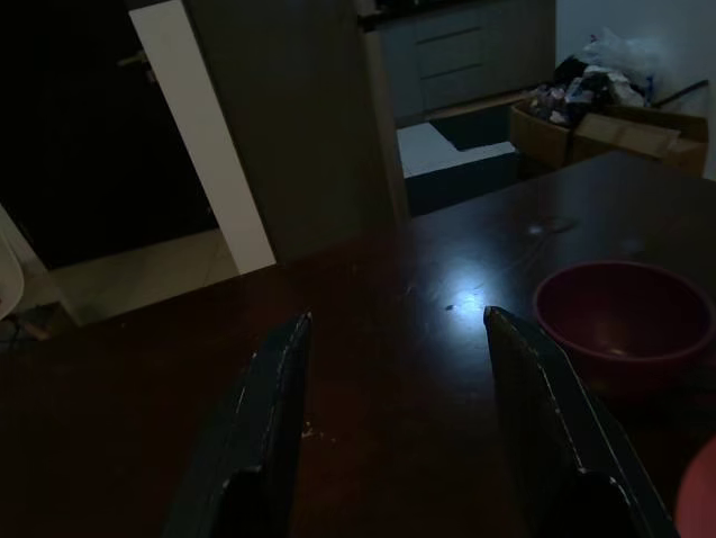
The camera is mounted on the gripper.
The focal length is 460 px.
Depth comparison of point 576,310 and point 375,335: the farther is point 375,335.
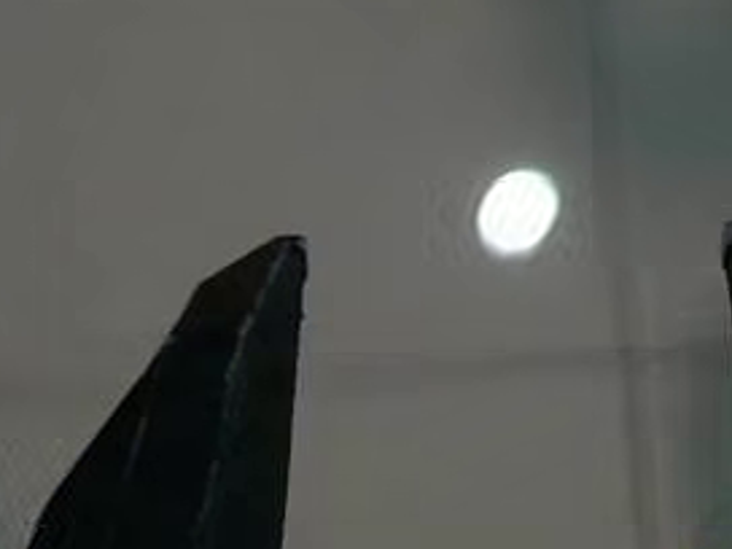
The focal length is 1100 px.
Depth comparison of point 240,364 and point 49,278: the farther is point 49,278.
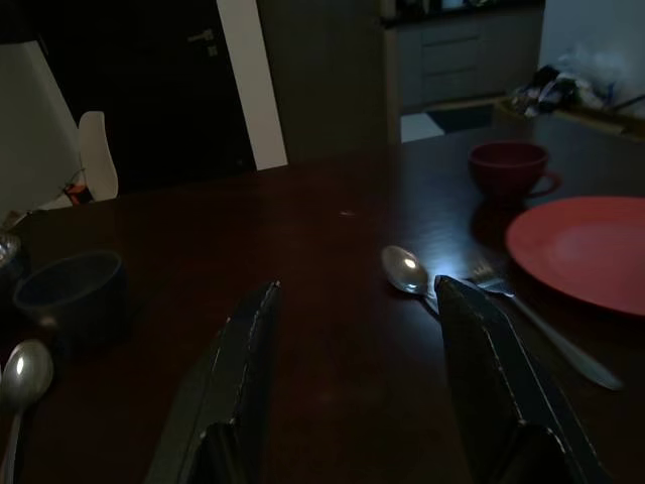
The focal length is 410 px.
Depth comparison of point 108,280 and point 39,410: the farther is point 108,280.
